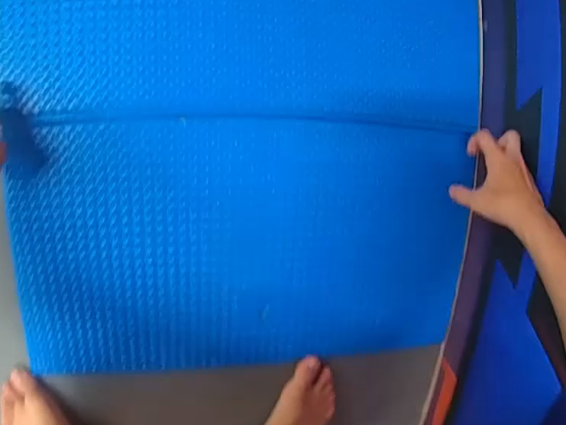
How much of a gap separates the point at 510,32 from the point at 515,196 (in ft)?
0.786

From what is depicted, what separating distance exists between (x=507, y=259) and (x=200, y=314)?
16.43 inches

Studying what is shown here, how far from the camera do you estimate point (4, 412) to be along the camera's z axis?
510mm

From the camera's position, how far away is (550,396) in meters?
0.472

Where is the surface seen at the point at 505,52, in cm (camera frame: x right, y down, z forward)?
(31.1, -22.4, 56.5)

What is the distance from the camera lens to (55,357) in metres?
0.517

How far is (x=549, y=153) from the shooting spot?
1.671 ft

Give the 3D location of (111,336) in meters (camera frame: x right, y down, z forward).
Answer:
(-0.210, 0.152, 0.536)

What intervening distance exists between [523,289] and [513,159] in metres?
0.170

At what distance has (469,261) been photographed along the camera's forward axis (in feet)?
2.190

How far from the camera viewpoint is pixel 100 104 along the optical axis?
1.558 feet

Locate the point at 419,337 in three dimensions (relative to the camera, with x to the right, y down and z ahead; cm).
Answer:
(21.9, 18.6, 69.5)

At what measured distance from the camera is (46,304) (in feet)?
1.645

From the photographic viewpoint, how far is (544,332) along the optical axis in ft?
1.643

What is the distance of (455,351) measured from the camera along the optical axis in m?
0.688
